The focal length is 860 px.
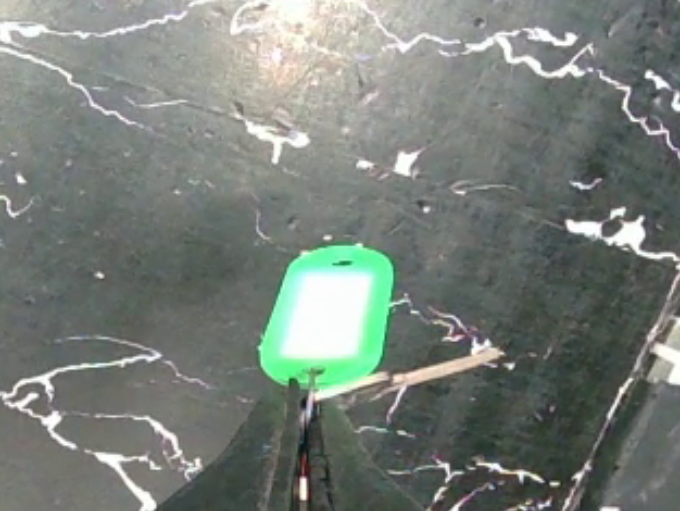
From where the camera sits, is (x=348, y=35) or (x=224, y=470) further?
(x=348, y=35)

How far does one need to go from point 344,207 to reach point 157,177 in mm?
48

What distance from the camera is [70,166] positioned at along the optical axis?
0.20 meters

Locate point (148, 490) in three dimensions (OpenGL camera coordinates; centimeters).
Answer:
(-5.2, -6.4, -22.9)

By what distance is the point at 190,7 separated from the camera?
19.3 centimetres

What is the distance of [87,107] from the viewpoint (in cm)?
19.3

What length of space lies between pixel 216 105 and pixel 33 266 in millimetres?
58

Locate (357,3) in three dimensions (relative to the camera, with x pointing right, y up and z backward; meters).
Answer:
(0.004, 0.059, -0.204)

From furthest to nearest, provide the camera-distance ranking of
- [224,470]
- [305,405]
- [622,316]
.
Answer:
[622,316], [305,405], [224,470]

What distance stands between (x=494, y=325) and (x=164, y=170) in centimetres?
10.3

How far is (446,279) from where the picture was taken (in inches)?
9.22

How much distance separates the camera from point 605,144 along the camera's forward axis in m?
0.23

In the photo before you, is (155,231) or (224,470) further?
(155,231)

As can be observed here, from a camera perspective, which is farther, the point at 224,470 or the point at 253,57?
the point at 253,57

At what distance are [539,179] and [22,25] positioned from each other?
0.14 metres

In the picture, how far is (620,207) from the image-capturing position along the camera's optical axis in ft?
0.80

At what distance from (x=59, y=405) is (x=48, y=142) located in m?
0.07

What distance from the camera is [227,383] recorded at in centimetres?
22.5

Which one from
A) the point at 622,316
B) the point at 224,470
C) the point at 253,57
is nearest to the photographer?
the point at 224,470

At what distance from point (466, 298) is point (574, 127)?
0.05m

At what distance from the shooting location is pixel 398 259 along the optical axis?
0.749ft

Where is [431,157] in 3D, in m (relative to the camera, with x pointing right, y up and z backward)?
(0.023, 0.025, -0.222)

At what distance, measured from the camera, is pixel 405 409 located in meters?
0.24
